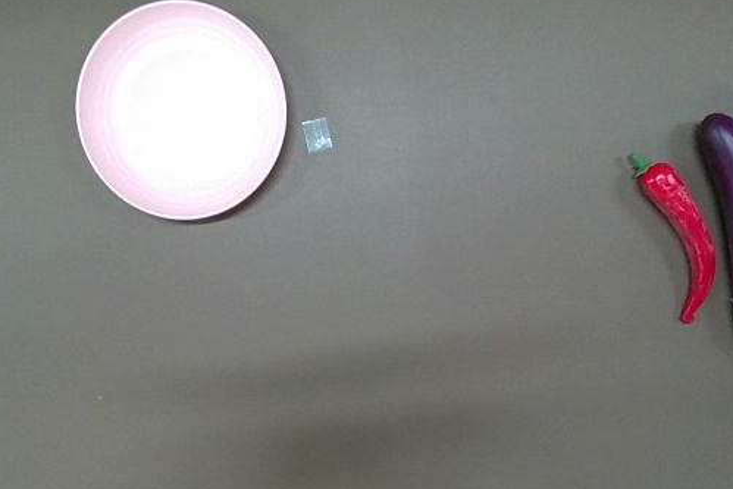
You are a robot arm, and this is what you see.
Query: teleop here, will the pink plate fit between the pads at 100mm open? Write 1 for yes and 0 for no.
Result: 0
